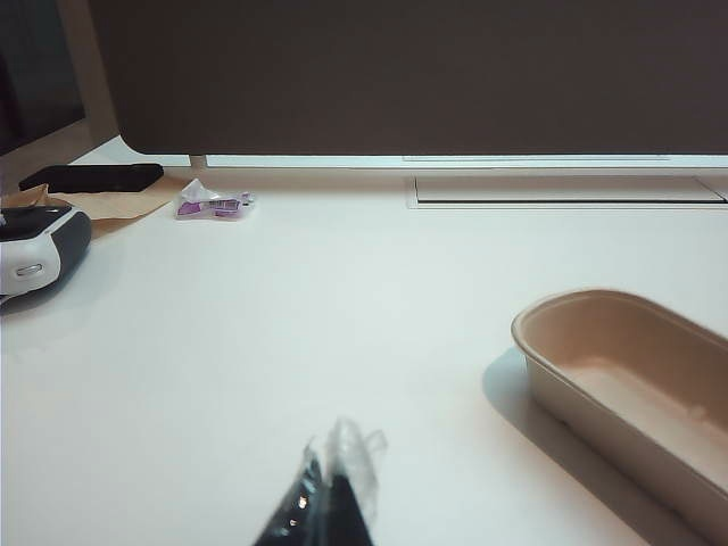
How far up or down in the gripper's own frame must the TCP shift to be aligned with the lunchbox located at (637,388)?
It's 14.8 cm down in the gripper's frame.
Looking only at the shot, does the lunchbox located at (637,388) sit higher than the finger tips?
Yes.
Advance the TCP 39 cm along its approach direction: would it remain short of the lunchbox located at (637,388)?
No.
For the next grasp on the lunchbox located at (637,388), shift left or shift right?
Right, judging by the image.
